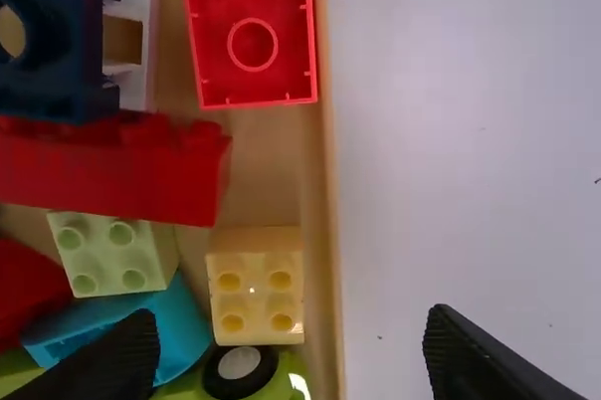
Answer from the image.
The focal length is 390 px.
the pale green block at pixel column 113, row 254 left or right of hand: left
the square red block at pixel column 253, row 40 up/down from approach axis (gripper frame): up by 6.3 cm
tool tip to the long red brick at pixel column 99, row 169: 6.5 cm
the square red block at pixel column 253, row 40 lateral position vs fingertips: left by 1.0 cm
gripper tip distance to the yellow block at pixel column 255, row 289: 3.7 cm
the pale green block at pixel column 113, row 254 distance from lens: 12.4 cm
